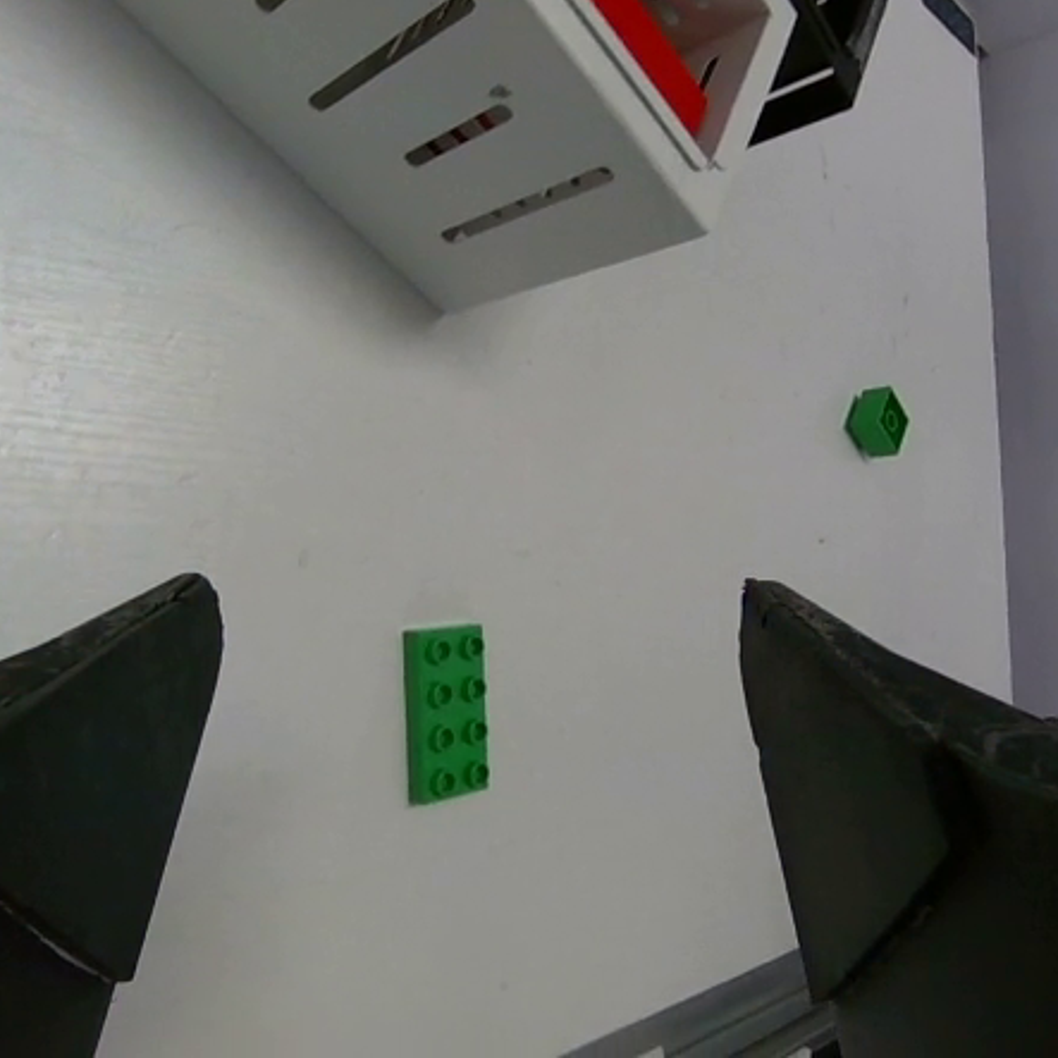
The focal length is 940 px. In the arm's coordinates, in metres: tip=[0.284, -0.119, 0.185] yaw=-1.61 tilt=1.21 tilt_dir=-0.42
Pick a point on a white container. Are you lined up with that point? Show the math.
White container: pixel (423, 60)
Going straight down, the gripper lands at: (75, 621)
Offset right in the picture ≈ 0.048 m
Offset up in the picture ≈ 0.156 m
Picture right, in the arm's axes = (cos(yaw), sin(yaw)) = (cos(-1.61), sin(-1.61)) = (-0.039, -0.999)
Picture up, in the arm's axes = (-sin(yaw), cos(yaw)) = (0.999, -0.039)
Move = offset right × picture right + offset up × picture up = 0.048 × (-0.039, -0.999) + 0.156 × (0.999, -0.039) = (0.154, -0.054) m
New position = tip + move = (0.284, -0.119) + (0.154, -0.054) = (0.438, -0.173) m
Distance to move = √(0.154² + (-0.054)²) = 0.163 m
Lined up (within 0.02 m)? 0.163 ≥ 0.02, so no
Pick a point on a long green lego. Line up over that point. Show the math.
Long green lego: pixel (445, 657)
Going straight down, the gripper lands at: (75, 621)
Offset right in the picture ≈ 0.128 m
Offset up in the picture ≈ -0.010 m
Picture right, in the arm's axes = (cos(yaw), sin(yaw)) = (cos(-1.61), sin(-1.61)) = (-0.039, -0.999)
Picture up, in the arm's axes = (-sin(yaw), cos(yaw)) = (0.999, -0.039)
Move = offset right × picture right + offset up × picture up = 0.128 × (-0.039, -0.999) + (-0.010) × (0.999, -0.039) = (-0.015, -0.127) m
New position = tip + move = (0.284, -0.119) + (-0.015, -0.127) = (0.269, -0.246) m
Distance to move = √((-0.015)² + (-0.127)²) = 0.128 m
Lined up already (within 0.02 m)? 0.128 ≥ 0.02, so no
